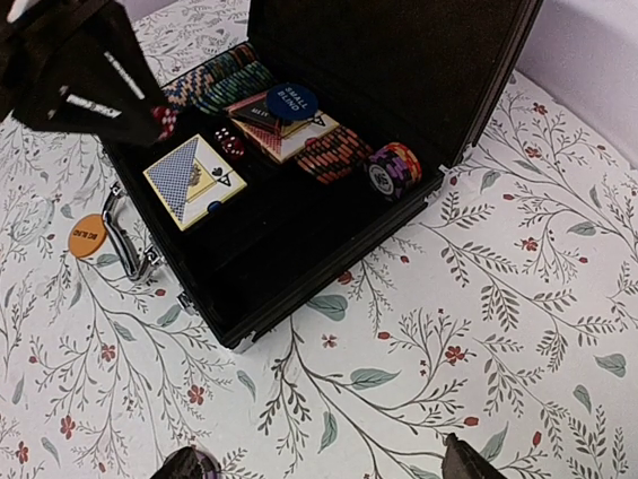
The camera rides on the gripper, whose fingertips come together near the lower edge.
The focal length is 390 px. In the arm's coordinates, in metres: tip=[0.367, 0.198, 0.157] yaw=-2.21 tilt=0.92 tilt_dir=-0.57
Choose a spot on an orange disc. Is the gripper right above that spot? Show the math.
Orange disc: at (88, 234)
Going straight down, the gripper lands at: (344, 458)
Offset right in the picture ≈ -0.238 m
Offset up in the picture ≈ 0.188 m
Picture right, in the arm's axes = (cos(yaw), sin(yaw)) = (cos(-2.21), sin(-2.21)) = (-0.597, -0.803)
Picture up, in the arm's axes = (-sin(yaw), cos(yaw)) = (0.803, -0.597)
Move = offset right × picture right + offset up × picture up = -0.238 × (-0.597, -0.803) + 0.188 × (0.803, -0.597) = (0.293, 0.079) m
Goal = tip + move = (0.367, 0.198) + (0.293, 0.079) = (0.660, 0.277) m
Distance to move = √(0.293² + 0.079²) = 0.303 m
Lined up (within 0.02 m)? 0.303 ≥ 0.02, so no
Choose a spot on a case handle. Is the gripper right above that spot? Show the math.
Case handle: at (137, 270)
Going straight down, the gripper lands at: (344, 458)
Offset right in the picture ≈ -0.170 m
Offset up in the picture ≈ 0.144 m
Picture right, in the arm's axes = (cos(yaw), sin(yaw)) = (cos(-2.21), sin(-2.21)) = (-0.597, -0.803)
Picture up, in the arm's axes = (-sin(yaw), cos(yaw)) = (0.803, -0.597)
Move = offset right × picture right + offset up × picture up = -0.170 × (-0.597, -0.803) + 0.144 × (0.803, -0.597) = (0.217, 0.051) m
Goal = tip + move = (0.367, 0.198) + (0.217, 0.051) = (0.584, 0.249) m
Distance to move = √(0.217² + 0.051²) = 0.223 m
Lined up (within 0.02 m)? 0.223 ≥ 0.02, so no
